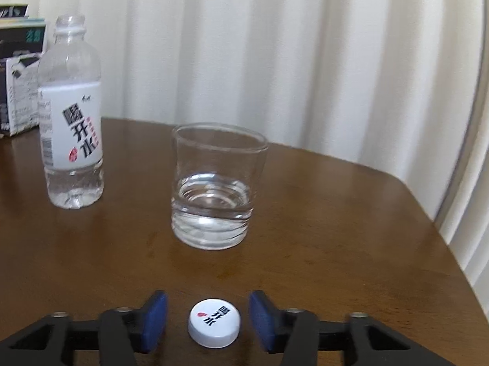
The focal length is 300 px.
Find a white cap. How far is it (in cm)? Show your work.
Pixel: (214, 319)
Endpoints: (188, 323), (240, 323)
Size in the image = 240 − 188 = 52 px
Real size ≈ 2.9 cm
Distance = focal length × real size / size in the image = 300 × 2.9 / 52 = 16.7 cm
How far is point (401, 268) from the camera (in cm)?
23.1
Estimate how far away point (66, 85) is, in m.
0.206
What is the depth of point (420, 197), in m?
0.483
